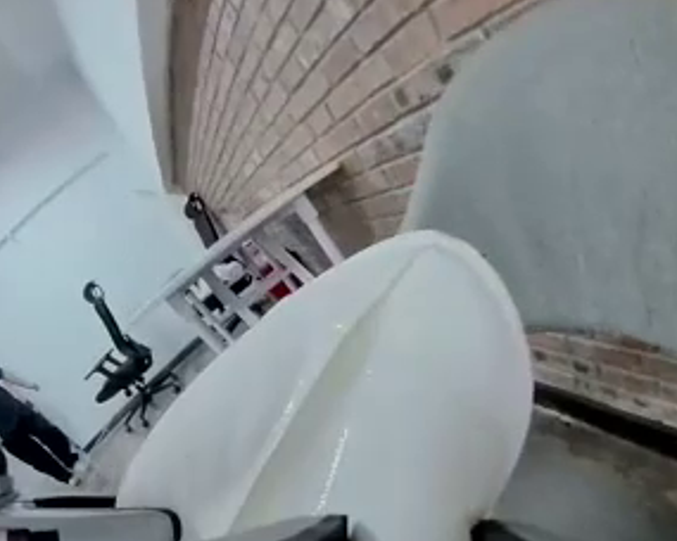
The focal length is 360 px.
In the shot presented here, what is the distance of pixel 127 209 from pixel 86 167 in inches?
22.40

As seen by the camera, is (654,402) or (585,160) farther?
(654,402)

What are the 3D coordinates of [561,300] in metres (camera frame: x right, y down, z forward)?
(0.202, 0.021, 0.288)

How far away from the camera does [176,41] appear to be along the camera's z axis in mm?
1183

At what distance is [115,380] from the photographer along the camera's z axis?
2664 millimetres

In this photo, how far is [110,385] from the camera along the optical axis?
264.5cm

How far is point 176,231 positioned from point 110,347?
1287 mm

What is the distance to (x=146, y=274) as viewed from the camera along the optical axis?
3.412 m

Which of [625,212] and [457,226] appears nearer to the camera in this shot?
[625,212]

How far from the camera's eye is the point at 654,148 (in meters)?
0.173

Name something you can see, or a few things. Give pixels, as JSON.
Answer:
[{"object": "cushion", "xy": [397, 482]}]

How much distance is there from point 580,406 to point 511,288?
577mm

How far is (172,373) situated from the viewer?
10.901 ft

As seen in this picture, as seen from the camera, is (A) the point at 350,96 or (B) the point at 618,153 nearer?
(B) the point at 618,153

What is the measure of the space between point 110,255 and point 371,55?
3.501 meters

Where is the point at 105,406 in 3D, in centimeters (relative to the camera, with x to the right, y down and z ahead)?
(-236.5, 124.3, 319.4)

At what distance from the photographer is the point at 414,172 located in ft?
2.232

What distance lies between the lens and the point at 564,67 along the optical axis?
210mm
